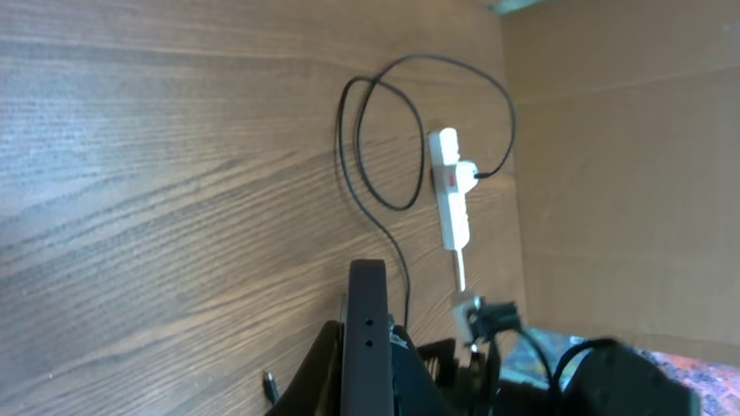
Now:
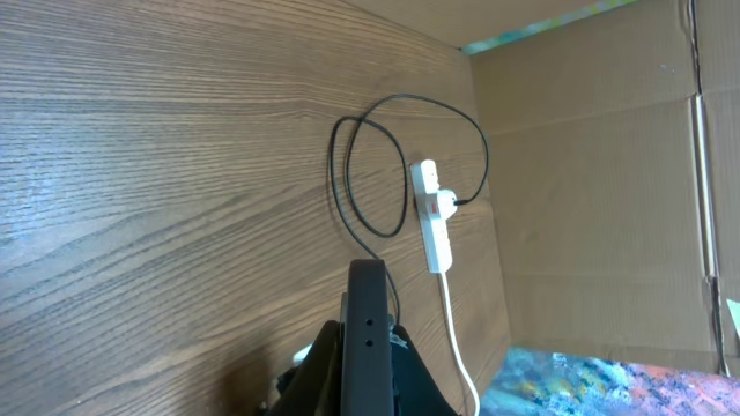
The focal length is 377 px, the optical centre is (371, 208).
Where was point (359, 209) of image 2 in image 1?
[369, 179]
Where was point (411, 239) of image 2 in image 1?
[425, 213]
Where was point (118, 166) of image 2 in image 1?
[93, 123]
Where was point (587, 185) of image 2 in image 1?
[623, 162]
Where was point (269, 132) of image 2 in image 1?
[270, 90]
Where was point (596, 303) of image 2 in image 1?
[621, 288]
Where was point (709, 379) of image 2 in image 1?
[738, 374]
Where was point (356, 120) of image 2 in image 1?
[370, 82]
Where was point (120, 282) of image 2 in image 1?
[97, 250]
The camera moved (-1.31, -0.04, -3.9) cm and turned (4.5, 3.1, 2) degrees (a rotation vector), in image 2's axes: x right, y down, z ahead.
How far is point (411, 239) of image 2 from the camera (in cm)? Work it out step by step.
In image 1: (425, 213)
Lens distortion: small
Without the rotation = (425, 213) rotated by (-4.5, -3.1, -2) degrees = (405, 241)
Shift in x = 405 - 411 = -6 px, too small to triangulate
Depth ~ 65.6 cm
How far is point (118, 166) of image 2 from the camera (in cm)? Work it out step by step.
In image 1: (93, 123)
Lens distortion: small
Without the rotation = (93, 123) rotated by (-4.5, -3.1, -2) degrees = (62, 161)
Shift in x = 62 - 118 = -56 px
Pixels from centre = 62 - 371 = -309 px
Depth = (focal length * move right - pixels from centre * move ahead) / shift = (377 * (-1.31) - (-309) * (-3.9)) / (-56) = (-493.87 - 1205.1) / (-56) = -1698.97 / (-56) = 30.3 cm
